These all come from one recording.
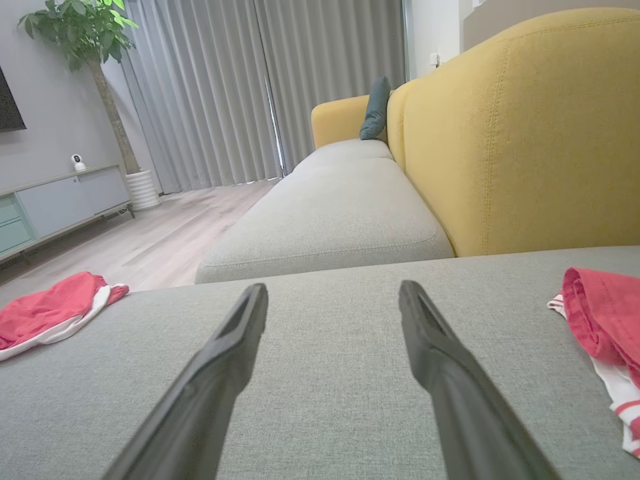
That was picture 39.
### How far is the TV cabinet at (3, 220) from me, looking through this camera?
I'd estimate 1990 mm.

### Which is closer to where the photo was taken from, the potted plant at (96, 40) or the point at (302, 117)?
The potted plant at (96, 40) is the nearer one.

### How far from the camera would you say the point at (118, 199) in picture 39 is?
The point at (118, 199) in picture 39 sits about 2957 mm away.

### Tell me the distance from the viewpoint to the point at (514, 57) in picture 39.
That's 477 mm.

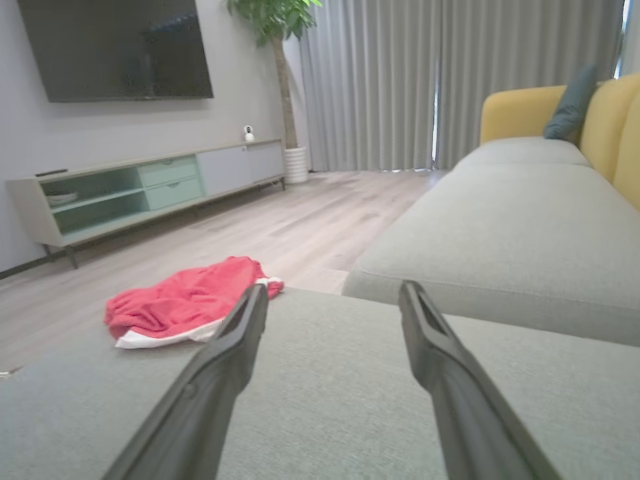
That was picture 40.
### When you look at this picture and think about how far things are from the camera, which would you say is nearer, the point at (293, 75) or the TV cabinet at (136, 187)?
That's the TV cabinet at (136, 187).

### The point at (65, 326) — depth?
Looks like 1225 mm.

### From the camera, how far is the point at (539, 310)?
Looks like 447 mm.

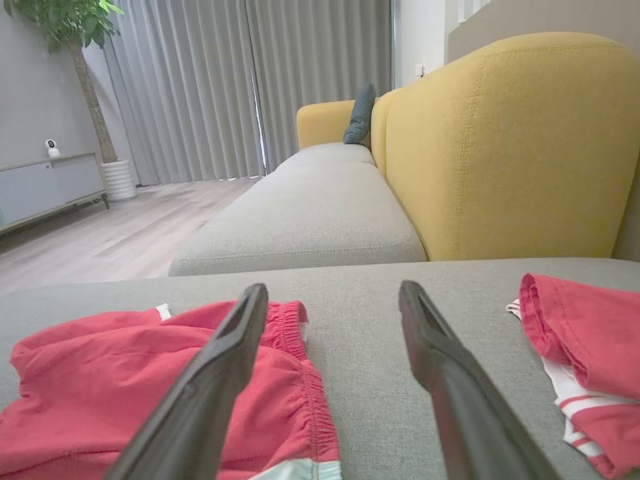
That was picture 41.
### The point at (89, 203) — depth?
About 3184 mm from the camera.

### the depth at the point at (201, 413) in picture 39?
That's 63 mm.

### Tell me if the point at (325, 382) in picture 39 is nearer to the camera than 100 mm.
Nope.

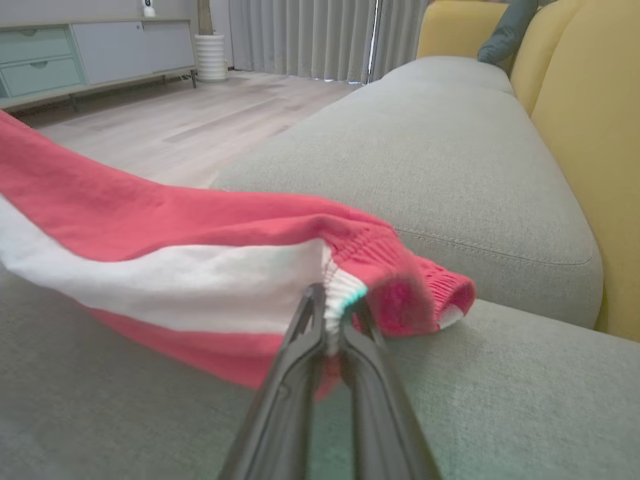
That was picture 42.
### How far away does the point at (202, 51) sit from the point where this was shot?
Looks like 2966 mm.

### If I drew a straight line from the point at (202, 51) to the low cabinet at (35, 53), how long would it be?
The distance is about 1442 mm.

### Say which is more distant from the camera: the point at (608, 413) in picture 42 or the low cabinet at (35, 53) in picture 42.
The low cabinet at (35, 53) in picture 42 is further away.

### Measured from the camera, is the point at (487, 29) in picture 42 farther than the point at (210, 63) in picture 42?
Nope.

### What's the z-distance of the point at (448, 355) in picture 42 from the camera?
Somewhere near 187 mm.

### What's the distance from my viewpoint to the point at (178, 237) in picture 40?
I'd say 2165 mm.

